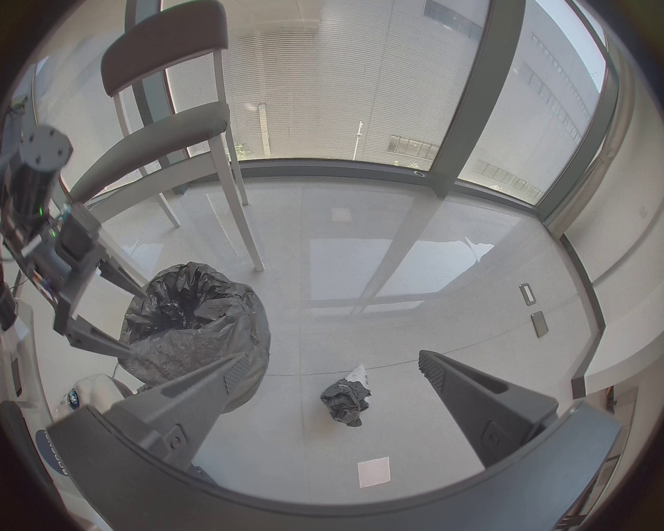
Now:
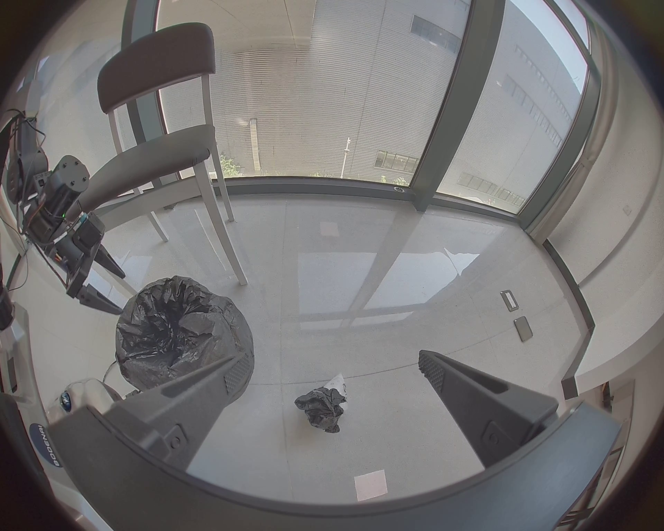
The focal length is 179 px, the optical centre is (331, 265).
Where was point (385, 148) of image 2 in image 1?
[399, 133]
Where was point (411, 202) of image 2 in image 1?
[430, 187]
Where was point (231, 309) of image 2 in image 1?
[250, 297]
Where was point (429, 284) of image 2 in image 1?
[448, 273]
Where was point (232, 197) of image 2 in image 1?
[245, 180]
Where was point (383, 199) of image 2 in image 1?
[400, 184]
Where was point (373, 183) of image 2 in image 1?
[392, 166]
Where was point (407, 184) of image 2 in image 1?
[425, 169]
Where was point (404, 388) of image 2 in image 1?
[425, 378]
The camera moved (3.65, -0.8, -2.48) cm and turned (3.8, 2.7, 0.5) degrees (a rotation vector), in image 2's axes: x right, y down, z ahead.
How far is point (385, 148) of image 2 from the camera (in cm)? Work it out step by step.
Match in image 1: (399, 133)
Lens distortion: too large to triangulate
Estimated depth ≈ 86.6 cm
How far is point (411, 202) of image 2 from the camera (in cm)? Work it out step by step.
Match in image 1: (430, 187)
Lens distortion: too large to triangulate
Estimated depth ≈ 107.1 cm
